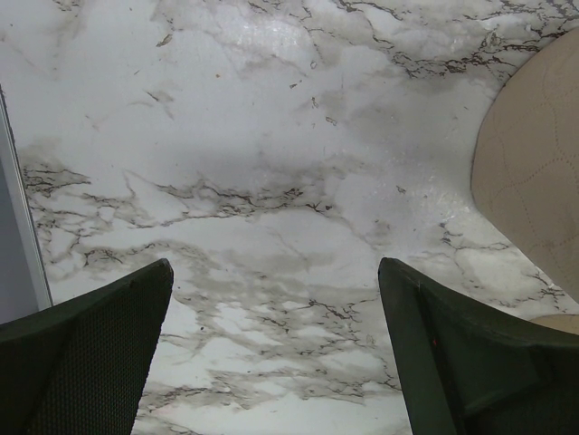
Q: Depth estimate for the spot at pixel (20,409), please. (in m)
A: 0.065 m.
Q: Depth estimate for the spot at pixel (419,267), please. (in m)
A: 0.214 m.
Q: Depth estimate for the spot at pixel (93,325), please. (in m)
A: 0.089 m.
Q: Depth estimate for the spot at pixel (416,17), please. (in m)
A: 0.162 m.
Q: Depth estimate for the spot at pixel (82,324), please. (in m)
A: 0.084 m.
